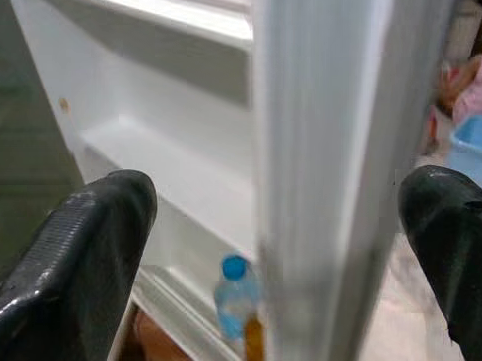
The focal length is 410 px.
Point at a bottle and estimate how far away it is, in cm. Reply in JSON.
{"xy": [236, 294], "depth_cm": 50.2}
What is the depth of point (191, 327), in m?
0.63
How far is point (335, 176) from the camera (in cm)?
26.6
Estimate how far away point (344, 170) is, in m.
0.27
